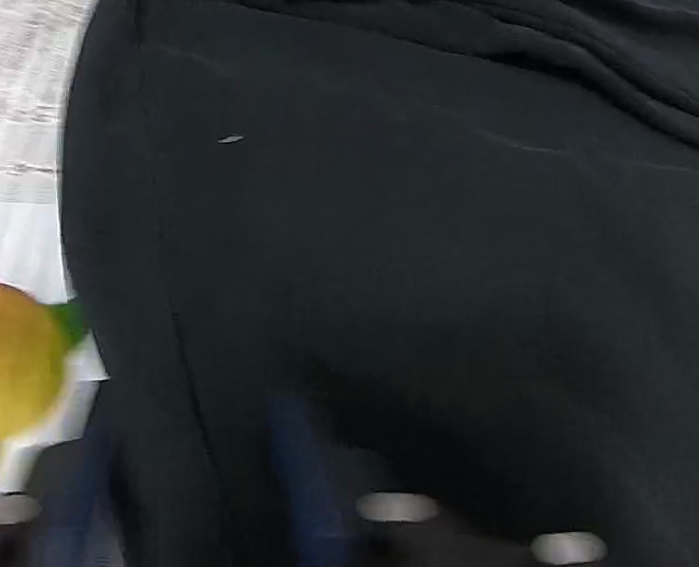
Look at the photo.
### depth from camera for point 296,167
Answer in mm. No need to be exact. Reply in plain English.
From the viewpoint of this photo, point 296,167 is 162 millimeters away.

### Report the point-to-point distance between point 436,206 and point 426,133. Answer in mm. No need to be exact. Reply in plain English.
The distance from point 436,206 to point 426,133 is 33 millimeters.

### Find the distance between point 263,251 and the camera. Answer in mm. No need to be exact. Reply in plain English.
In this image, the depth of point 263,251 is roughly 144 millimeters.

### How far back from the lens is point 139,172 (mm)? No need to be exact. Reply in plain English.
Along the camera's viewing axis, point 139,172 is 148 millimeters out.

### Relative to the camera, is point 210,553 nearer than point 645,19? Reply YES or NO.
YES

### Please tell me the depth of point 436,206 as seen from the camera. Answer in mm. No need to be exact. Reply in plain English.
Seen from the camera, point 436,206 lies at a depth of 166 millimeters.

### Quick one: depth of point 426,133 (mm)? No need to be exact. Reply in plain English.
The camera sees point 426,133 at a depth of 185 millimeters.

### distance point 296,167 and point 263,251
Answer in mm. No need to be exact. Reply in plain English.
The direct distance between point 296,167 and point 263,251 works out to 32 millimeters.

